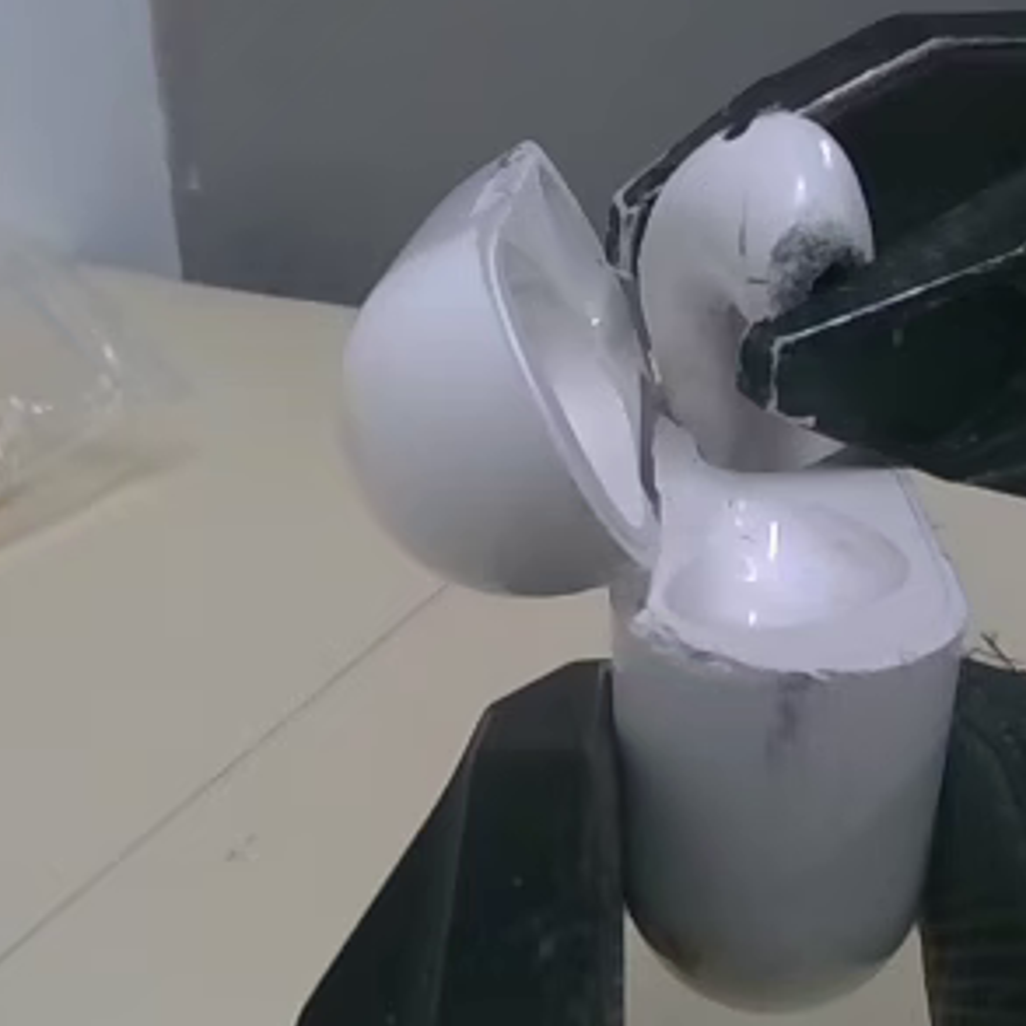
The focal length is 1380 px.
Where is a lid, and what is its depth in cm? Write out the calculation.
Pixel: (498, 372)
Endpoints: (481, 172), (510, 591)
Apparent size = √((510 - 481)² + (591 - 172)²) = 420 px
Physical size ≈ 2.5 cm
Depth = focal length · physical size / apparent size = 1380 · 2.5 / 420 = 8.2 cm
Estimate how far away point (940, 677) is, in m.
0.076
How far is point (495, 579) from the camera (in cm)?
8.2
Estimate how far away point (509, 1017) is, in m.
0.062
